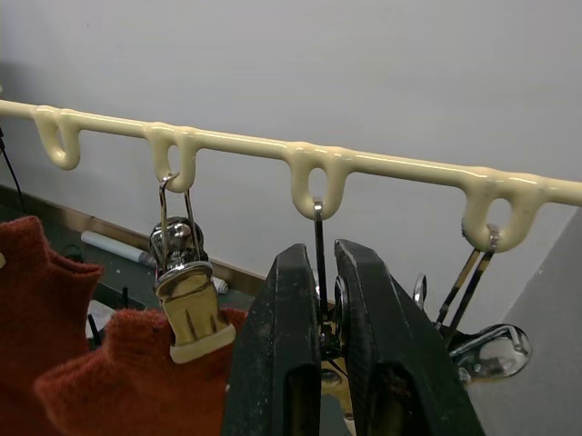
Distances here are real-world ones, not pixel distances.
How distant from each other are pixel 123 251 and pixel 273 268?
1.229 m

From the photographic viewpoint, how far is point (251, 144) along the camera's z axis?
0.371 ft

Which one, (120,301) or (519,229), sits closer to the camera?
(519,229)

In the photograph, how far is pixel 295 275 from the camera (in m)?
0.079

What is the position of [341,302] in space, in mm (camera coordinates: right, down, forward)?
(12, 21, 84)

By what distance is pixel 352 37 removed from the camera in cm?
70.7

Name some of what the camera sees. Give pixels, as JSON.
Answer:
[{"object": "clip", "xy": [321, 341]}]

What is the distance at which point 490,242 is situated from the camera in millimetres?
111

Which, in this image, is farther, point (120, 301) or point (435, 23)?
point (120, 301)

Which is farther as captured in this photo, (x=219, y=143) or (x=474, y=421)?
(x=219, y=143)

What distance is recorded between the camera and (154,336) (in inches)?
4.88

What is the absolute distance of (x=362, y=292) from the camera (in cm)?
7.3

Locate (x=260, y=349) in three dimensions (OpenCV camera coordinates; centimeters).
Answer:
(-0.5, 2.4, 6.4)

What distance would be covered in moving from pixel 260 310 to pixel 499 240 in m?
0.082

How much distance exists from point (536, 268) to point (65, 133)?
36.55 inches

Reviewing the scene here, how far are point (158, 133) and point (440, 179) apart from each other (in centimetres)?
9.2

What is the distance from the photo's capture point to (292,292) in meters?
0.074

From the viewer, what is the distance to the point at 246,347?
0.216 feet
